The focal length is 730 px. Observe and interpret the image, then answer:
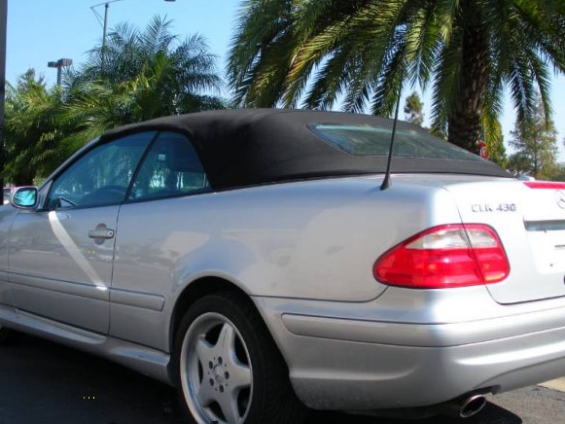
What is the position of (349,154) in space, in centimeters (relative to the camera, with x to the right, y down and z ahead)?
(32, -27, 347)

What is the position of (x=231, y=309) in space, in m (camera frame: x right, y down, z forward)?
(-0.22, 0.42, 3.16)

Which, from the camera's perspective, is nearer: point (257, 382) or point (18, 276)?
point (257, 382)

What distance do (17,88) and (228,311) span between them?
63.5 feet

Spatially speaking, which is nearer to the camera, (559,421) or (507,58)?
(559,421)

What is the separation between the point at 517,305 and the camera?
2850 mm

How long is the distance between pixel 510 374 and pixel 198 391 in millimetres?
1403

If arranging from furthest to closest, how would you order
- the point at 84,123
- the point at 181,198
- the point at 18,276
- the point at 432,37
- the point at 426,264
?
the point at 84,123
the point at 432,37
the point at 18,276
the point at 181,198
the point at 426,264

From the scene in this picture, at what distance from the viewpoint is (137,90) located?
13.0 meters

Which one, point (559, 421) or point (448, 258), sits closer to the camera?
point (448, 258)

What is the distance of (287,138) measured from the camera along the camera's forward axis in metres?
3.56

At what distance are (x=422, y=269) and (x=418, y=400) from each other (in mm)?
482

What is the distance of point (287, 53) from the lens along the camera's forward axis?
898cm

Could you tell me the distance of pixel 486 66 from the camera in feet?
31.2

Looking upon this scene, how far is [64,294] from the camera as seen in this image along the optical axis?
4.22 meters

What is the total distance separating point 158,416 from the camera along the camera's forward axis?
3821 mm

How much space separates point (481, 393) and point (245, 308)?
1019 mm

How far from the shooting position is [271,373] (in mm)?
3040

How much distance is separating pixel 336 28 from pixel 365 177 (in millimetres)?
6138

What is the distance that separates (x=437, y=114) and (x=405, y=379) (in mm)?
6691

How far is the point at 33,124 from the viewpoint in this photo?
15648 millimetres

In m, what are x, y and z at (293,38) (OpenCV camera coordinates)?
(0.13, -2.12, 8.93)

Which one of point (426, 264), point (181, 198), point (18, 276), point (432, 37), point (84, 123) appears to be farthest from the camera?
point (84, 123)
